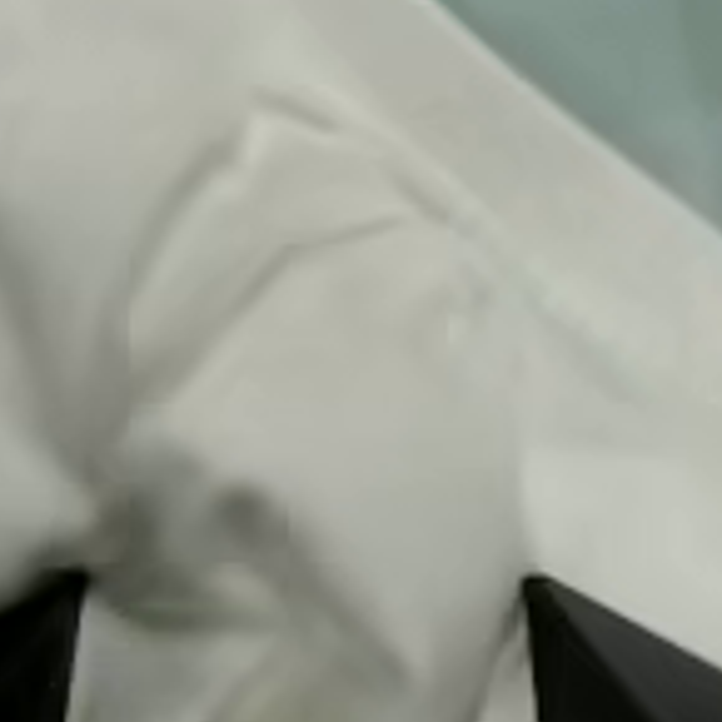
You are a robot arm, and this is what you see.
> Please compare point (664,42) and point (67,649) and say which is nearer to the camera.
point (67,649)
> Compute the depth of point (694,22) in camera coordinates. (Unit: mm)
249 mm
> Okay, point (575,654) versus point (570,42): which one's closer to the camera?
point (575,654)
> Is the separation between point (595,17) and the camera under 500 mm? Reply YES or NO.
YES
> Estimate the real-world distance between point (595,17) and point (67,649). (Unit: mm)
165 mm
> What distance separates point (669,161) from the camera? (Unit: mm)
253 mm
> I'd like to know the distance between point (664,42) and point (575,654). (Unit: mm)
139 mm
